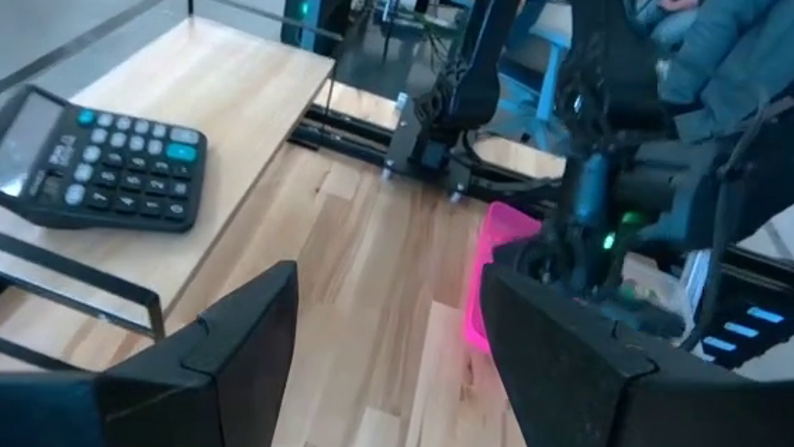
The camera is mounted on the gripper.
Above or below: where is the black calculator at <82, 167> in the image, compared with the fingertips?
Above

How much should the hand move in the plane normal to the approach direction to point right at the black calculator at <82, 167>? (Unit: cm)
Left by 21.5 cm / down by 3.2 cm

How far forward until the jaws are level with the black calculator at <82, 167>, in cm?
22.9 cm

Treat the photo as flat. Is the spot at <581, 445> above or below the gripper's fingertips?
Below

